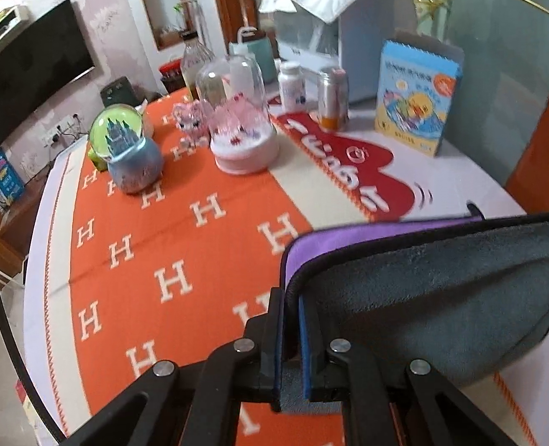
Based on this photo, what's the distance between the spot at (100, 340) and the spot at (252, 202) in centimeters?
approximately 28.7cm
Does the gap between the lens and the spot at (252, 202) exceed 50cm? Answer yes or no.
no
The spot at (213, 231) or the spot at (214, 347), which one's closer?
the spot at (214, 347)
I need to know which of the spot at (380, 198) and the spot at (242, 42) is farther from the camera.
the spot at (242, 42)
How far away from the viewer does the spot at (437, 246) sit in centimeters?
approximately 12.1cm
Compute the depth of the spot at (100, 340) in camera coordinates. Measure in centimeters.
approximately 25.6cm
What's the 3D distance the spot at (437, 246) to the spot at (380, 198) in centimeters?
approximately 22.4cm
